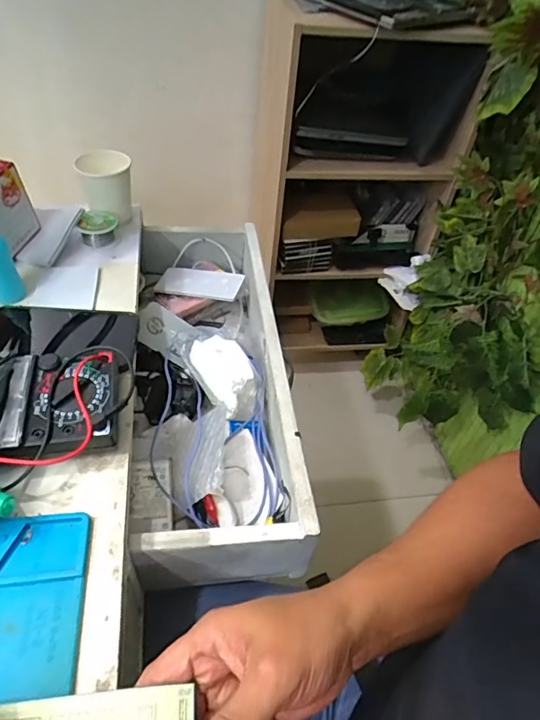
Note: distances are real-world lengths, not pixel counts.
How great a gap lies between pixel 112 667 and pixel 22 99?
1.46 meters

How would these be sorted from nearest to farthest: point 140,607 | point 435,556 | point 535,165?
point 435,556 < point 140,607 < point 535,165

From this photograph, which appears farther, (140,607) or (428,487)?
(428,487)

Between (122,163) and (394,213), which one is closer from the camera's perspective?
(122,163)

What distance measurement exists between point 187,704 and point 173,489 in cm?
23.1

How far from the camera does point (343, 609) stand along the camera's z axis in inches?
12.57

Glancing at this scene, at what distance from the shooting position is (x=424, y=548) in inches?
14.29

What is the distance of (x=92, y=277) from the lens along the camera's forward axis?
602 millimetres

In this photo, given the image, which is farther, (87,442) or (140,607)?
(140,607)

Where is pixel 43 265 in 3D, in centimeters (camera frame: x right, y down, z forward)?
(-27.6, -11.5, 60.6)

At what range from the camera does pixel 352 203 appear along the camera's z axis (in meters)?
1.23

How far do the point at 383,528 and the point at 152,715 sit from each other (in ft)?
3.27

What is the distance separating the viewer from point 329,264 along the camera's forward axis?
1.24m

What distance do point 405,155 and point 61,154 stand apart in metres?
1.04

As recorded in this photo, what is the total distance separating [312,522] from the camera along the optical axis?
43.1 cm

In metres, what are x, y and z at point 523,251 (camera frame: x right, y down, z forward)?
(0.459, -0.197, 0.900)

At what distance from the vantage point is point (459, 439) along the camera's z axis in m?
1.24

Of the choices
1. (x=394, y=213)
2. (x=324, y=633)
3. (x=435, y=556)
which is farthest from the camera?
(x=394, y=213)

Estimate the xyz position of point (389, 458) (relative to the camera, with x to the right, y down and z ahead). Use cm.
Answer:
(31.3, 25.9, 130.3)

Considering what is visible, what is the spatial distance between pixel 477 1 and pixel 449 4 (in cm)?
5.1

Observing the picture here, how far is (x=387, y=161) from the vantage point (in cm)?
107.7

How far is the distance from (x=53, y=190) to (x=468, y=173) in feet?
4.24

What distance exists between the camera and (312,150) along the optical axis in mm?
1052
